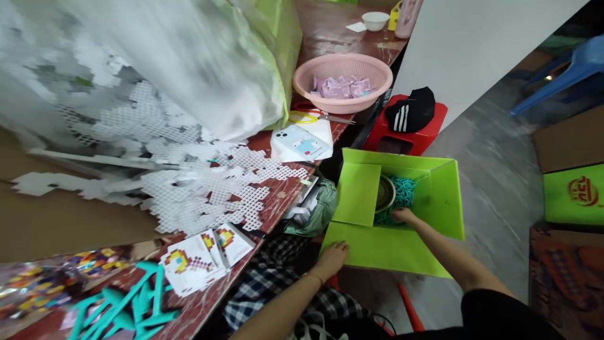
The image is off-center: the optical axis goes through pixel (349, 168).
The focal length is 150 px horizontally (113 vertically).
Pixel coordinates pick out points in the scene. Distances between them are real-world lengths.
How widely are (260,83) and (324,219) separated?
563 mm

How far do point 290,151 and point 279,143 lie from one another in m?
0.046

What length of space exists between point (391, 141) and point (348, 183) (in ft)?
2.265

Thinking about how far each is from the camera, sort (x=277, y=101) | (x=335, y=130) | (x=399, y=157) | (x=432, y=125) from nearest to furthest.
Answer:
(x=277, y=101), (x=335, y=130), (x=399, y=157), (x=432, y=125)

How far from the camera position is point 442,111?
646 millimetres

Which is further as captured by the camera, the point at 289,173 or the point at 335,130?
the point at 335,130

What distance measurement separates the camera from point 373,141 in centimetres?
75.6

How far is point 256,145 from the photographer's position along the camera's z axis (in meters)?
0.406

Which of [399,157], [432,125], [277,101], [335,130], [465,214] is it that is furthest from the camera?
[465,214]

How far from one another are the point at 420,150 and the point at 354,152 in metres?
0.352

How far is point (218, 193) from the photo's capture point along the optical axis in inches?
12.76

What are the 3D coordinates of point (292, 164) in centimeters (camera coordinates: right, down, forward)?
(-14.4, -1.4, 37.9)

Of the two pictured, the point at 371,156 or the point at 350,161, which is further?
the point at 350,161

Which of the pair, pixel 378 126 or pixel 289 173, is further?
pixel 378 126

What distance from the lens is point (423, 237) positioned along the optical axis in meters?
0.428

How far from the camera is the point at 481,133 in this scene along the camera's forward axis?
1096mm

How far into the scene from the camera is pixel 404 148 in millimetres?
1143

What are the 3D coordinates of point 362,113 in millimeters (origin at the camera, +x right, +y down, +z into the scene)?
(96, -530, 1092)

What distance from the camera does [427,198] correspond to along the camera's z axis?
701 mm

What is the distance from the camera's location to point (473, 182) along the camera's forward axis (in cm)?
100.7

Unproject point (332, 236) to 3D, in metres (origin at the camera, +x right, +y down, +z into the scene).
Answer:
(-0.064, 0.331, 0.555)

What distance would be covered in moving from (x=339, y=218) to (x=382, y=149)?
2.648 ft

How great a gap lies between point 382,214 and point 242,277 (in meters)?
0.646
